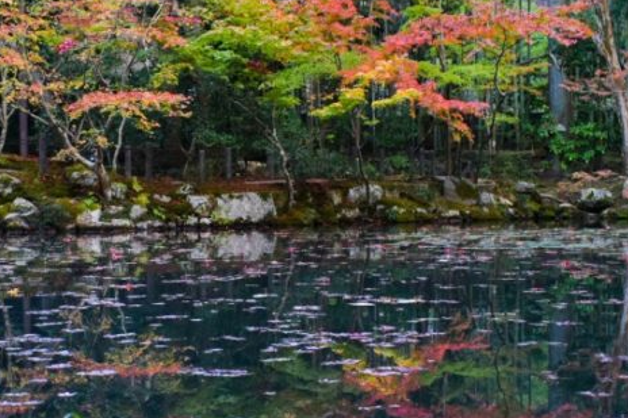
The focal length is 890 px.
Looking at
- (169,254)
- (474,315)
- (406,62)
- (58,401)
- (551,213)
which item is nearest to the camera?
(58,401)

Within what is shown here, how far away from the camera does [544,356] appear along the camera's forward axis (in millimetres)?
5908

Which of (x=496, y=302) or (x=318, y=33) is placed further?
(x=318, y=33)

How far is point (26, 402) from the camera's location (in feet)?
15.1

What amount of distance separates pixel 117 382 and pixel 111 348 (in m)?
1.01

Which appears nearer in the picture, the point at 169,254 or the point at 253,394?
the point at 253,394

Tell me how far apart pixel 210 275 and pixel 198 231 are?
6.62 meters

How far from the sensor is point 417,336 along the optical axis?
6.59m

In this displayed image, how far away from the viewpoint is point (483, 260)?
11.5m

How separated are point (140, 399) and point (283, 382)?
884 mm

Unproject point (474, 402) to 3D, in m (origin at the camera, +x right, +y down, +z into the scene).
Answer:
(0.84, 1.03, 4.78)

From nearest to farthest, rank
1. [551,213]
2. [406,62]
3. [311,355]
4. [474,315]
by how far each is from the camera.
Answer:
1. [311,355]
2. [474,315]
3. [406,62]
4. [551,213]

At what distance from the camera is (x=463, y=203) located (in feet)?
61.3

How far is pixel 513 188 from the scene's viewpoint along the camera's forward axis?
19.3m

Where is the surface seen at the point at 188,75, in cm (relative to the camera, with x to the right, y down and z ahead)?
(-250, -266, 1765)

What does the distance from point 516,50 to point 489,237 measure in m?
9.86

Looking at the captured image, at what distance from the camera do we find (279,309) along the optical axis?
7.75 metres

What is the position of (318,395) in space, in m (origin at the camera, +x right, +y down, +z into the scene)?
(0.02, 1.03, 4.88)

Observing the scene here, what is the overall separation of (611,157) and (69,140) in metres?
13.6

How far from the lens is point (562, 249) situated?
42.7 feet

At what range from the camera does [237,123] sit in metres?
18.2

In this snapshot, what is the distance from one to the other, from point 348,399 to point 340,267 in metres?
6.11
